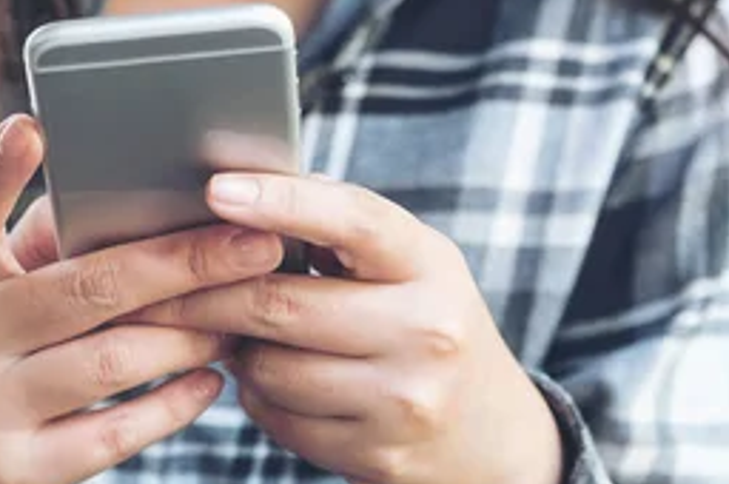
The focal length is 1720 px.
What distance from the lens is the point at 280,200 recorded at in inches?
19.0

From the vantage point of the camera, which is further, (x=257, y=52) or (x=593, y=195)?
(x=593, y=195)

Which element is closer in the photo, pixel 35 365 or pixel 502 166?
pixel 35 365

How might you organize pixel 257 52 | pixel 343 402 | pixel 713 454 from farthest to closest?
pixel 713 454
pixel 343 402
pixel 257 52

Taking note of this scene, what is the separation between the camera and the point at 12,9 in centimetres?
77

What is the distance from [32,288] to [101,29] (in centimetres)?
10

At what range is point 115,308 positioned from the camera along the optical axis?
51 centimetres

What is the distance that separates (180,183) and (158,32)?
6 centimetres

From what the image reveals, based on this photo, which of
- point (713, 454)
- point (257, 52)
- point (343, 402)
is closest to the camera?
point (257, 52)

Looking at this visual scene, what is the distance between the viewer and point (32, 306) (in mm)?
518

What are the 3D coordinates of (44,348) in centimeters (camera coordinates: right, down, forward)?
(-10, 3, 53)

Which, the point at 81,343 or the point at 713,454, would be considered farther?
the point at 713,454

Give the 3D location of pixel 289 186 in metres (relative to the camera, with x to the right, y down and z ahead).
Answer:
(-0.02, -0.02, 0.49)

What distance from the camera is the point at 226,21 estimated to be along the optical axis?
454 millimetres

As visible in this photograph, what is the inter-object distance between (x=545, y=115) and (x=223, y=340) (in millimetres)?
282

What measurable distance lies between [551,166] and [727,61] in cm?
9

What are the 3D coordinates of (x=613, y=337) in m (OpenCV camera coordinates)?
(0.11, 0.04, 0.78)

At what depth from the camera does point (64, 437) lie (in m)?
0.54

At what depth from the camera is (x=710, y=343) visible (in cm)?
76

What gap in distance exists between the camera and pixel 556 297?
0.78 meters

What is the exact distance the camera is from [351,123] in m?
0.78

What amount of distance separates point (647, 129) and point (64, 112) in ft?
1.26

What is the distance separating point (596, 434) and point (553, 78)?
161 mm
